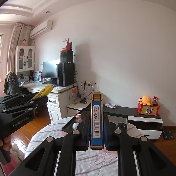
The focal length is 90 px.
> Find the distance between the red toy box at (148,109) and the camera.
The scene depth at the red toy box at (148,109) is 0.990 meters.
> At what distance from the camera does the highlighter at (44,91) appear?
The distance between the lens and the highlighter at (44,91) is 0.186 meters.
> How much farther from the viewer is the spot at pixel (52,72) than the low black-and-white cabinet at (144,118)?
From the viewpoint, the spot at pixel (52,72) is farther than the low black-and-white cabinet at (144,118) by approximately 0.660 meters.
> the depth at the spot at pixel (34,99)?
From the lens, the spot at pixel (34,99) is about 0.153 meters away.
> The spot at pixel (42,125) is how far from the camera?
Relative to the camera, the spot at pixel (42,125) sits at a depth of 1.394 meters.
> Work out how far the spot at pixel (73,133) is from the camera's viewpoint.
As far as I can tell, the spot at pixel (73,133) is 0.074 meters from the camera.
